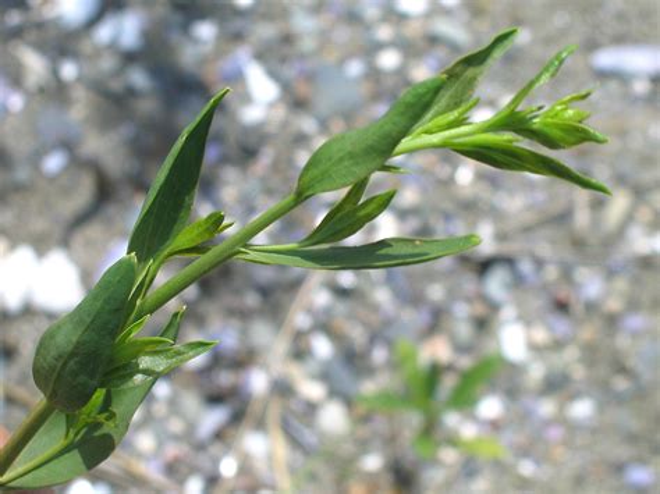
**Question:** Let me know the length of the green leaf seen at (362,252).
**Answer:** 0.031 meters

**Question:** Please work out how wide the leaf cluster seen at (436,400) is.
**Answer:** 0.031 meters

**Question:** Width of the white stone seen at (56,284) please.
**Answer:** 0.015 meters

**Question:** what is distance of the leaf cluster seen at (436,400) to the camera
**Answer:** 0.387 meters

